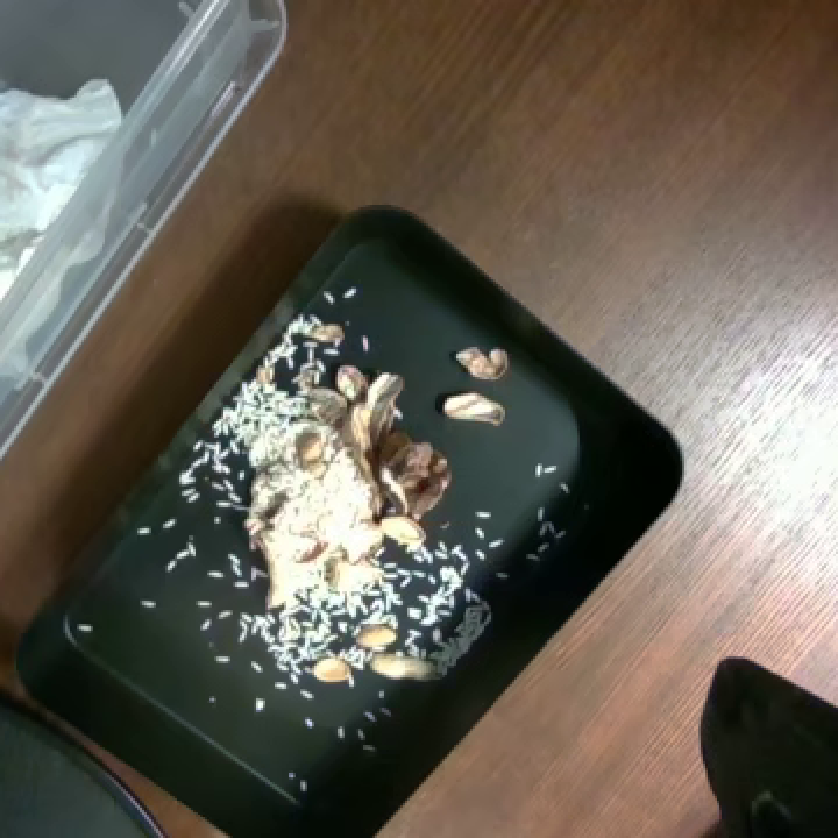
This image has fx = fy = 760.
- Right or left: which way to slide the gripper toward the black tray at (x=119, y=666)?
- Hmm, left.
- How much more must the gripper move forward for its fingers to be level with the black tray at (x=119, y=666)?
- Close to 21.9cm.
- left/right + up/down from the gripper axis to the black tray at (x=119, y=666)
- Move 11.1cm to the left and 19.9cm down.
